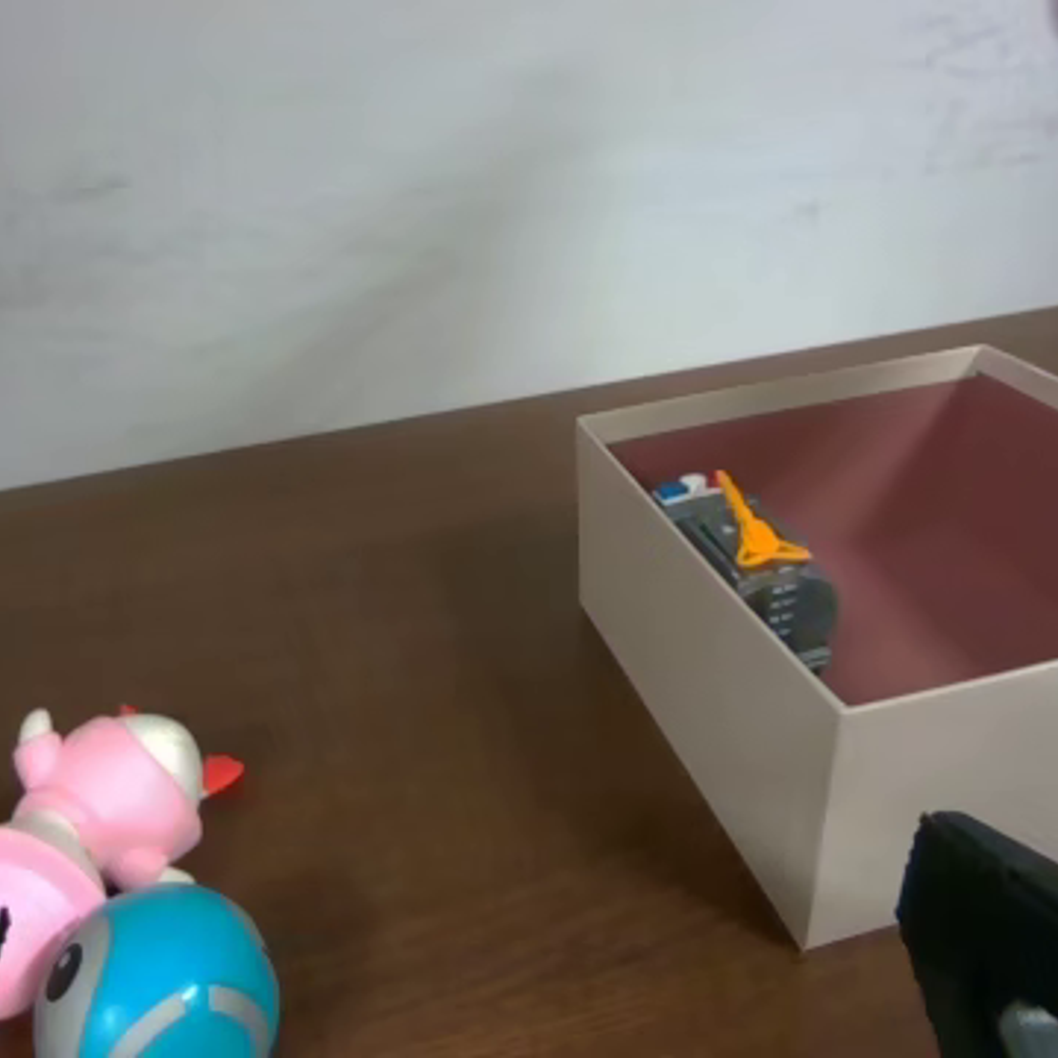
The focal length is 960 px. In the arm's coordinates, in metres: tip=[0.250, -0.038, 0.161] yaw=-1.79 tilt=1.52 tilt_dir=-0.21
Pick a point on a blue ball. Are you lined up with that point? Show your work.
Blue ball: pixel (157, 985)
Spot straight below the gripper: below the image
Gap right in the image ≈ -0.079 m
Gap up in the image ≈ 0.073 m
Image right, in the arm's axes = (cos(yaw), sin(yaw)) = (cos(-1.79), sin(-1.79)) = (-0.217, -0.976)
Image up, in the arm's axes = (-sin(yaw), cos(yaw)) = (0.976, -0.217)
Move = gap right × image right + gap up × image up = -0.079 × (-0.217, -0.976) + 0.073 × (0.976, -0.217) = (0.088, 0.061) m
Goal = tip + move = (0.250, -0.038) + (0.088, 0.061) = (0.338, 0.023) m
Distance to move = √(0.088² + 0.061²) = 0.107 m
Lined up (within 0.02 m)? 0.107 ≥ 0.02, so no
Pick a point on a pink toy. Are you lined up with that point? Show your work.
Pink toy: pixel (119, 780)
Spot straight below the gripper: below the image
Gap right in the image ≈ -0.119 m
Gap up in the image ≈ 0.158 m
Image right, in the arm's axes = (cos(yaw), sin(yaw)) = (cos(-1.79), sin(-1.79)) = (-0.217, -0.976)
Image up, in the arm's axes = (-sin(yaw), cos(yaw)) = (0.976, -0.217)
Move = gap right × image right + gap up × image up = -0.119 × (-0.217, -0.976) + 0.158 × (0.976, -0.217) = (0.180, 0.082) m
Goal = tip + move = (0.250, -0.038) + (0.180, 0.082) = (0.430, 0.044) m
Distance to move = √(0.180² + 0.082²) = 0.198 m
Lined up (within 0.02 m)? 0.198 ≥ 0.02, so no
